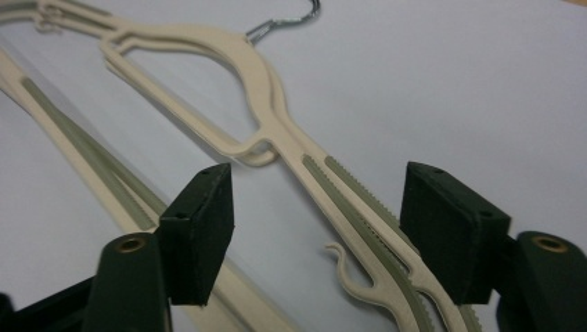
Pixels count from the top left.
true distance point column 129, row 58 to point column 20, row 280: 15.2 cm
farthest of point column 482, row 126 and the metal hook @ column 291, row 21: The metal hook @ column 291, row 21
point column 255, row 15 to the metal hook @ column 291, row 21 straight line: 3.0 cm
